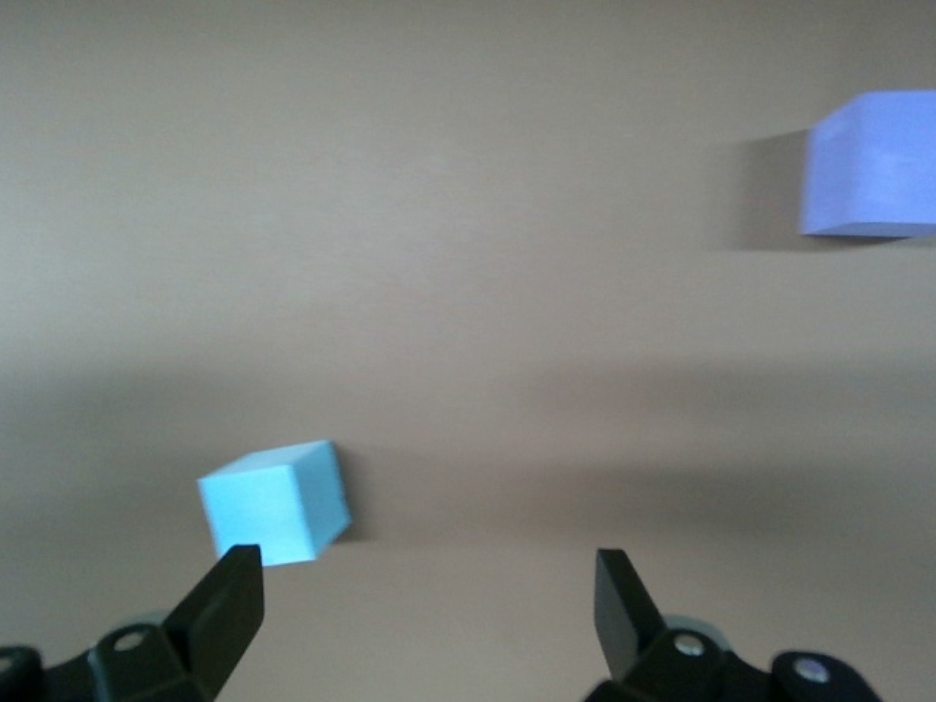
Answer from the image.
Left or right: where is the blue block at (278, 497) relative to the jaws?
left

What's the along-axis gap between the gripper tips and the blue block at (278, 497) (mm)? No need to be exact. Just the number.
168

